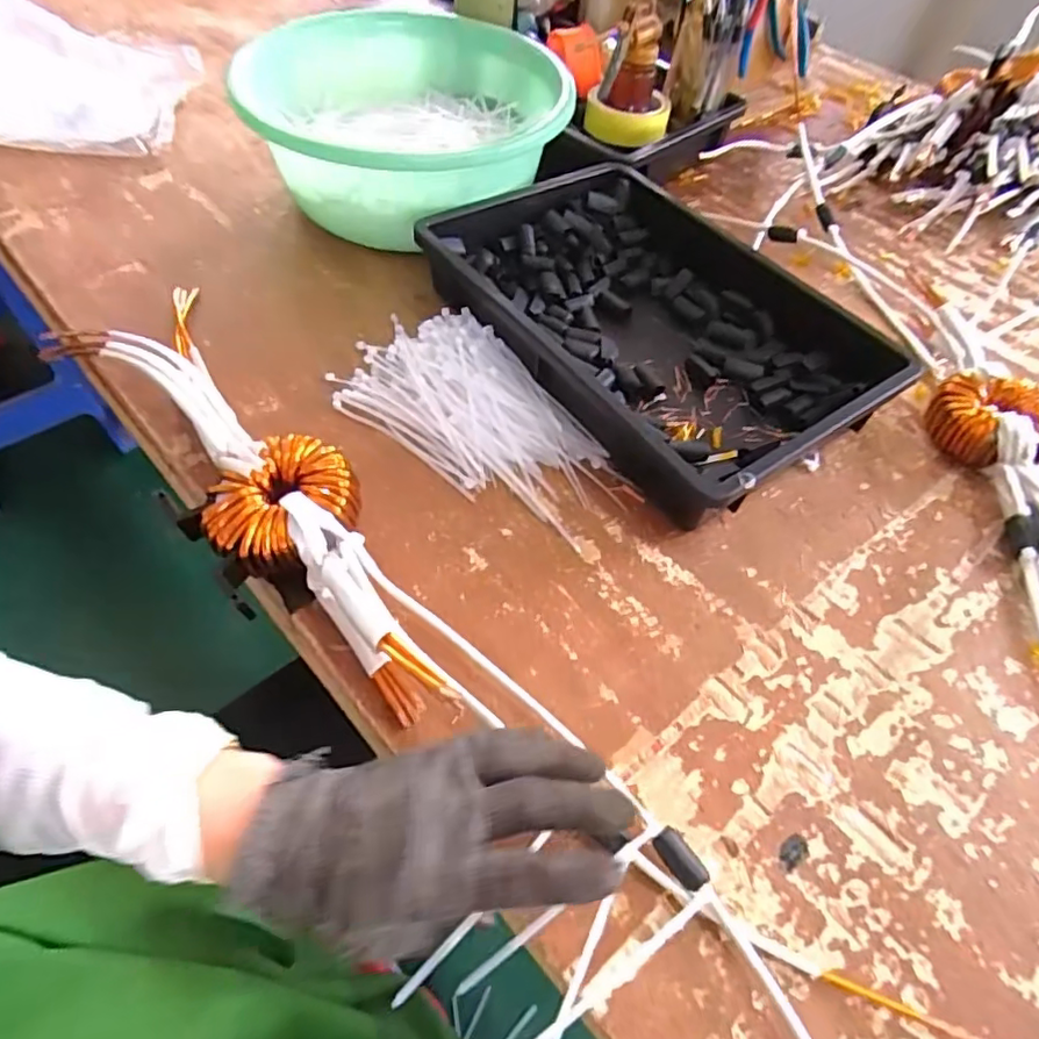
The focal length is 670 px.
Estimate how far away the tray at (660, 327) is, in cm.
57.1
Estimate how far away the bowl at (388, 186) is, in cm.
66.0
